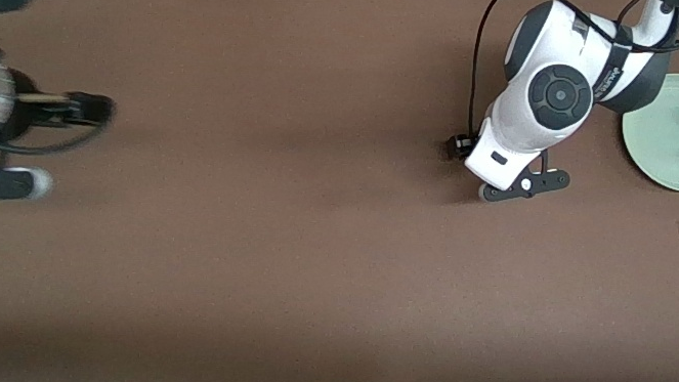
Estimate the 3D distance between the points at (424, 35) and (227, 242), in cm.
47.2
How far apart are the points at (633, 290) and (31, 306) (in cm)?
90.7
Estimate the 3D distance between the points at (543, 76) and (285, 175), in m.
0.498
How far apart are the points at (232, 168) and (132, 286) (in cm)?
23.1
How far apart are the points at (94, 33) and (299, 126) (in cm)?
39.5
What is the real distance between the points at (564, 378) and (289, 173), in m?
0.512
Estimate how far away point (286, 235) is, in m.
1.038
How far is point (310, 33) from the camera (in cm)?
115.1
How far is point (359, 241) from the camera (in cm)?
103.6
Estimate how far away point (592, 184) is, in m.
1.064
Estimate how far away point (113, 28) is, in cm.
115.2
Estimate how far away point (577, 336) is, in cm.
99.1
